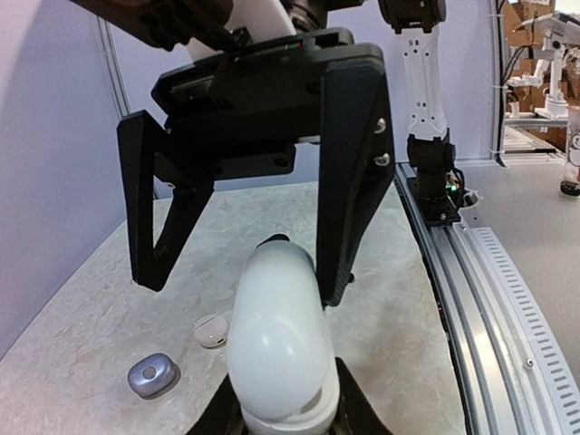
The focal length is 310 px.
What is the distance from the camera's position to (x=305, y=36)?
109 mm

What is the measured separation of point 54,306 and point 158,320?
0.885 feet

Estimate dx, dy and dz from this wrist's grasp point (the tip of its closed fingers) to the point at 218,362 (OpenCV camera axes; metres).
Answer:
(-0.084, 0.128, 0.247)

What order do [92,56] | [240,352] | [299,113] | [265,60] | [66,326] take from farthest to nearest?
[92,56] → [66,326] → [299,113] → [265,60] → [240,352]

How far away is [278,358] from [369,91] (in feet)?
0.26

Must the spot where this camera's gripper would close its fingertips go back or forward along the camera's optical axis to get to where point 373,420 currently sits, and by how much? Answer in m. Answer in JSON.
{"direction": "back", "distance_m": 0.032}

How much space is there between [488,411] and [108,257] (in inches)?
28.37

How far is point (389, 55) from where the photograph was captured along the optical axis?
641 millimetres

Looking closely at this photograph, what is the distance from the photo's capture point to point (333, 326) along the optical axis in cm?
36.2

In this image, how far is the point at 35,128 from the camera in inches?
19.63

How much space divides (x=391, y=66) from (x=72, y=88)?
79.4 centimetres

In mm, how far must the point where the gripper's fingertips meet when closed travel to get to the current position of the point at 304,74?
103

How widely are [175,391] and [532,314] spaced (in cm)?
44.9

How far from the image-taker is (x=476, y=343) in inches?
11.24

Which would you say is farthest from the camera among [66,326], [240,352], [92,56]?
[92,56]

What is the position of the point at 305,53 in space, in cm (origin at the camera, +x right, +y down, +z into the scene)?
(0.7, -5.8, 10.2)

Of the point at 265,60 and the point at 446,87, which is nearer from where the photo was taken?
the point at 265,60

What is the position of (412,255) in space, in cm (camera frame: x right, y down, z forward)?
(19.5, 6.5, 45.2)

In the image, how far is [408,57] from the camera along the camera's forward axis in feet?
1.33

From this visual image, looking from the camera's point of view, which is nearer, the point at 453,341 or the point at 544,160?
the point at 453,341

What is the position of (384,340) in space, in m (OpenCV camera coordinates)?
(0.113, 0.148, 0.327)

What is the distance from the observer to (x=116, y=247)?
63.9cm

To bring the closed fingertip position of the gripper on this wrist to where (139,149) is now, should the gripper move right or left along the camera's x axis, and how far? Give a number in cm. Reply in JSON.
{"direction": "left", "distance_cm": 6.5}

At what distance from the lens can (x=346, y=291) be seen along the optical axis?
1.354 ft

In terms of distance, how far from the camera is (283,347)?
6.2cm

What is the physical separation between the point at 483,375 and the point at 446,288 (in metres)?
0.14
